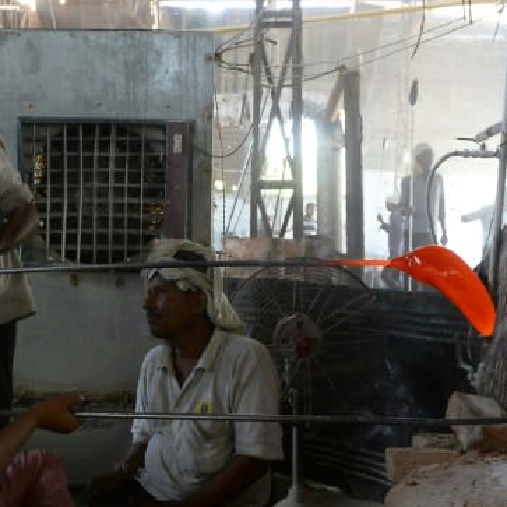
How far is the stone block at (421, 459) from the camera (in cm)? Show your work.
Endpoints: (385, 455), (459, 455)
Physical size ≈ 27.9 cm
Size in the image = 459 − 385 = 74 px
Focal length ≈ 870 px
Distance from the camera = focal length × physical size ÷ size in the image = 870 × 27.9 ÷ 74 = 328.0 cm
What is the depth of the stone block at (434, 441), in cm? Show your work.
Endpoints: (411, 440), (456, 441)
Physical size ≈ 17.9 cm
Size in the image = √((456 − 411)² + (441 − 440)²) = 45 px
Distance from the camera = focal length × physical size ÷ size in the image = 870 × 17.9 ÷ 45 = 346.1 cm
